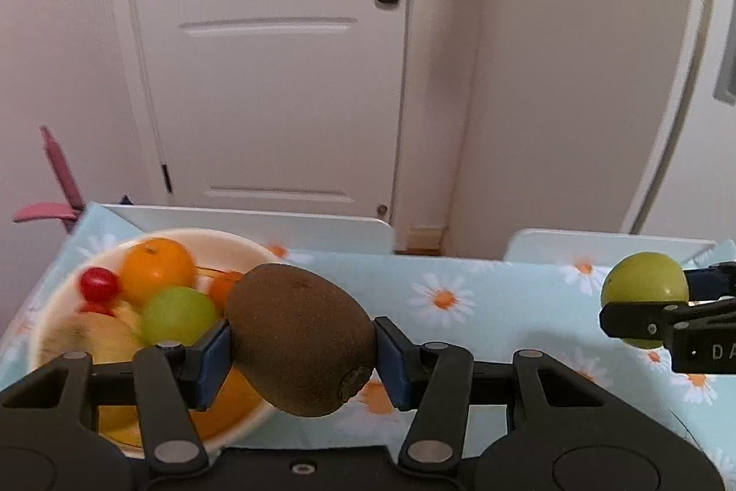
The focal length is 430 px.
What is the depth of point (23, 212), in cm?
50.8
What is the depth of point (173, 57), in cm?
114.4
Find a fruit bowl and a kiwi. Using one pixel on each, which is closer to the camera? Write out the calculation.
Fruit bowl: at (221, 250), depth: about 34.2 cm
Kiwi: at (304, 344), depth: about 12.6 cm
Comparison: 12.6 < 34.2
Closer to the camera: kiwi
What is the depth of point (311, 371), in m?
0.125
